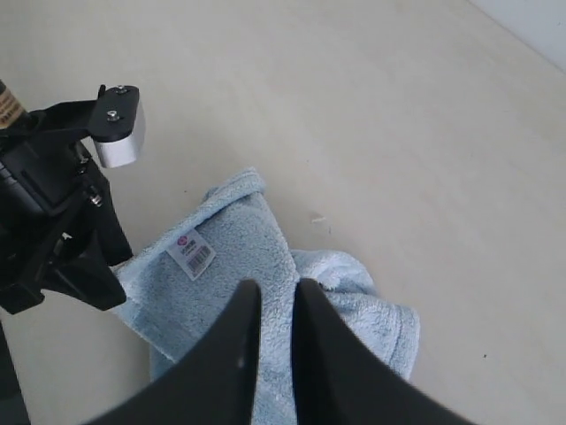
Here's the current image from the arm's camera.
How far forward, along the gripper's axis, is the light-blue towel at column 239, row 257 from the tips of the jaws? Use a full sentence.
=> To be level with the light-blue towel at column 239, row 257, the gripper must still advance 20.9 centimeters.
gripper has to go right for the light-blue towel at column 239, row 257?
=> no
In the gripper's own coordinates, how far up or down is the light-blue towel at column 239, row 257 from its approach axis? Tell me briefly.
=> Move the gripper 9.8 centimeters down.
